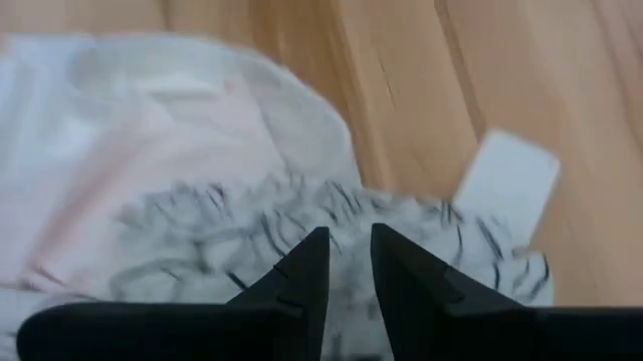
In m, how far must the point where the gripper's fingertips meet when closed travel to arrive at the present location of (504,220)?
0.079

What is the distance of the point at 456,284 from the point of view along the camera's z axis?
65 mm

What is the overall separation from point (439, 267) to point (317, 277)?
2.7cm

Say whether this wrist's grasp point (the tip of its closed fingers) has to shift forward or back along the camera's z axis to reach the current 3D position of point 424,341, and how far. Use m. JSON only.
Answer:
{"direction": "back", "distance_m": 0.045}

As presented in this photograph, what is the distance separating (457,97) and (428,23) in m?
0.046

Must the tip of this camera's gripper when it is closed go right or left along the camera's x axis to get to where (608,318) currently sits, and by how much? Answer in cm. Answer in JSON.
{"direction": "right", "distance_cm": 2.0}

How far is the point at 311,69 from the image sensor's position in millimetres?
175

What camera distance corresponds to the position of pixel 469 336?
49mm

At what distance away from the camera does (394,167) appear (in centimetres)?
15.7

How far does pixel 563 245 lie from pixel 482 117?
0.219 ft

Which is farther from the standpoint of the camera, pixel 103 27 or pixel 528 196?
pixel 103 27

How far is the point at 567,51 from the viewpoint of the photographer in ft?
0.523

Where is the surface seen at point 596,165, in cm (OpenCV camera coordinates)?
(12.3, -0.8, 14.5)

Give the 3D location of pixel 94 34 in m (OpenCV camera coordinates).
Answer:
(-0.141, -0.092, 0.198)

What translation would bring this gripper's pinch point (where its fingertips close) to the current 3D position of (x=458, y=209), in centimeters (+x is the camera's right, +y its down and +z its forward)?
(5.1, -0.8, 3.8)

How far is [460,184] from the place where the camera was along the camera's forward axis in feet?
0.496

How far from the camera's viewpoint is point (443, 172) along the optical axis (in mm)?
154

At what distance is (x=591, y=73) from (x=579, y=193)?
6.0cm

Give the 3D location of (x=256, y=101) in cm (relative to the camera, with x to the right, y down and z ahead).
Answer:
(-3.3, -4.1, 16.0)

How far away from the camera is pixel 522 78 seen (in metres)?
0.159

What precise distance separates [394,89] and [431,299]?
0.128 meters

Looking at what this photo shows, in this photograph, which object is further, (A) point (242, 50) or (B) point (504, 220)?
(A) point (242, 50)

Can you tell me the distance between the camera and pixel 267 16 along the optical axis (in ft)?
0.613

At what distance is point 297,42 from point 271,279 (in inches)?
5.90

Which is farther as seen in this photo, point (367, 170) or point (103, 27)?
point (103, 27)
